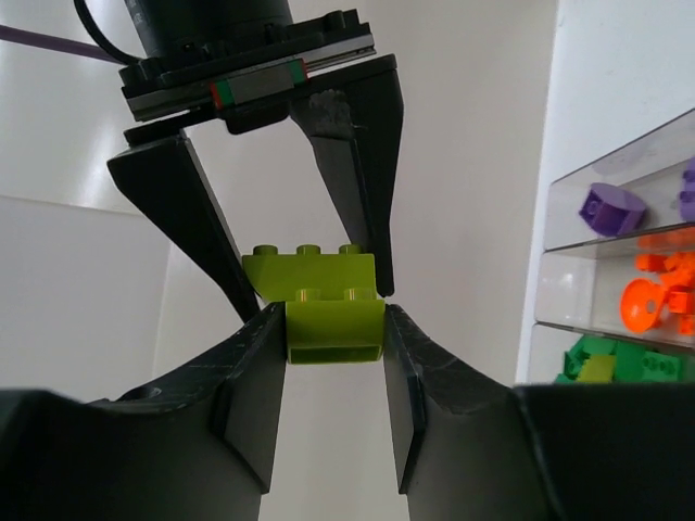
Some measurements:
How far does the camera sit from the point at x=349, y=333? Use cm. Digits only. 13.8
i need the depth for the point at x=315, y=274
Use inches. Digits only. 6.0
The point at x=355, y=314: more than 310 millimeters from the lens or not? No
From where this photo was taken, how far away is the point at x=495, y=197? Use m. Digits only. 0.655
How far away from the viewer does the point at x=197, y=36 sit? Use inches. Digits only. 5.4
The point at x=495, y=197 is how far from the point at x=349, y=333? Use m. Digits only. 0.579
